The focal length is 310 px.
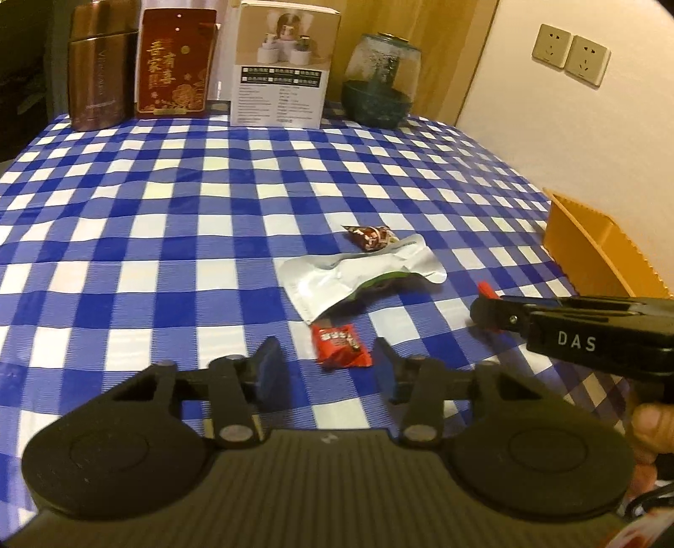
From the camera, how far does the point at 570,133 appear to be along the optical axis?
0.411m

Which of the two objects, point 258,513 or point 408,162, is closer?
point 258,513

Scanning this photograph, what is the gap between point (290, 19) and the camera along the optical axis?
0.310 m

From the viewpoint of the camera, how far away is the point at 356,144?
422 mm

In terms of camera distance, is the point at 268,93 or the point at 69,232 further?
the point at 268,93

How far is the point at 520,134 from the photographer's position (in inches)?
20.53

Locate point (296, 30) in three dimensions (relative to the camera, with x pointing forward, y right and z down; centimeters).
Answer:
(32.4, -4.0, -30.8)

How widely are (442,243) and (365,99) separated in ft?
1.029

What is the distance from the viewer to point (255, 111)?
1.300 ft

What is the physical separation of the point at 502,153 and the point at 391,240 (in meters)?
0.516

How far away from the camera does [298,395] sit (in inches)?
6.07

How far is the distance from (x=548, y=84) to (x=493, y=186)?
285 millimetres

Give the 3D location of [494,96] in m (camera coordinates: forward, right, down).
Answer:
(0.558, 0.375, -0.381)

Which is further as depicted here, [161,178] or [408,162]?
[408,162]

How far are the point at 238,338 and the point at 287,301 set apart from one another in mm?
43

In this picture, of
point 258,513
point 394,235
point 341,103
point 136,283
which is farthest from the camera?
point 341,103

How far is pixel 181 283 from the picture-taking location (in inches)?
7.43

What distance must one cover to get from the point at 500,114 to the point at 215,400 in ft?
2.407

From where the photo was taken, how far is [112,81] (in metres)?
0.303

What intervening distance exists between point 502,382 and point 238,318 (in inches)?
5.77

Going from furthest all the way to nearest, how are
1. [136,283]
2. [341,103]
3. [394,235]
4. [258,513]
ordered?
[341,103] → [394,235] → [136,283] → [258,513]

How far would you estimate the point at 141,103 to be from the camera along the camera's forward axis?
35.3 centimetres

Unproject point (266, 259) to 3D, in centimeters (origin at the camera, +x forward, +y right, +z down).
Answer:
(22.3, -4.4, -0.5)
